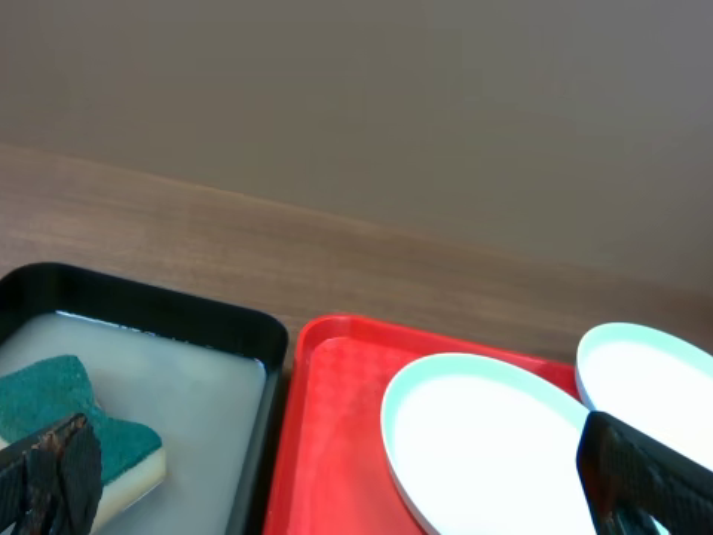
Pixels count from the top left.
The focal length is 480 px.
viewer distance to the surface at 76,349: 30.7 cm
the surface at 43,210 distance to camera: 44.5 cm
closest between the surface at 706,286 and the surface at 430,119: the surface at 430,119
